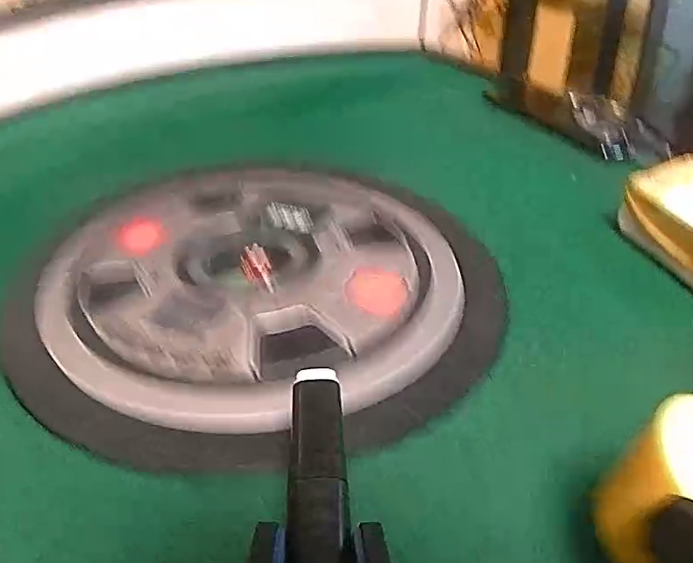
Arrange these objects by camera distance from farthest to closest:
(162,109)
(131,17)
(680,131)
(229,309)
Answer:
(680,131) > (131,17) > (162,109) > (229,309)

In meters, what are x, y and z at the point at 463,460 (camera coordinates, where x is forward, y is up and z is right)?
(0.159, -0.055, 0.037)

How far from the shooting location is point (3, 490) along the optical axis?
0.136 metres

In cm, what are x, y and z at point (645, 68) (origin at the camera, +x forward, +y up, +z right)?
(235.8, 118.2, 152.6)

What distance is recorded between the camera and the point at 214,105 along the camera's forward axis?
1.484 ft

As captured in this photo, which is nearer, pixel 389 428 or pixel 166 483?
pixel 166 483

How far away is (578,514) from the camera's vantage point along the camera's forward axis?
0.474ft

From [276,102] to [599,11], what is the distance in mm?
1378

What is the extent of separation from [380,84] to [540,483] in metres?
0.464

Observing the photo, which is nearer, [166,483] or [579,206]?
[166,483]

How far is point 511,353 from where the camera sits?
20.3cm

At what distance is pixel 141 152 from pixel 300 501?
1.032 feet

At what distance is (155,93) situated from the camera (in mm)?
495

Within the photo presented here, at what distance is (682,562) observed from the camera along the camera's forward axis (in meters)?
0.081

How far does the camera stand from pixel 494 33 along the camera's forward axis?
156.6cm

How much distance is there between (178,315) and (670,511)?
181 millimetres

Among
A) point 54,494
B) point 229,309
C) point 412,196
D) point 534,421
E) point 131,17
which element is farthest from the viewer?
point 131,17

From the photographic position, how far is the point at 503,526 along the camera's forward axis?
0.140 meters

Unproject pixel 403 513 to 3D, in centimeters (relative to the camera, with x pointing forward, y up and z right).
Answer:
(14.3, -6.5, 1.7)

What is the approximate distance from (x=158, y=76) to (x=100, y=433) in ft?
1.660

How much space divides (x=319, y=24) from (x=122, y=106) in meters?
1.025

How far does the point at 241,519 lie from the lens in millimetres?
138
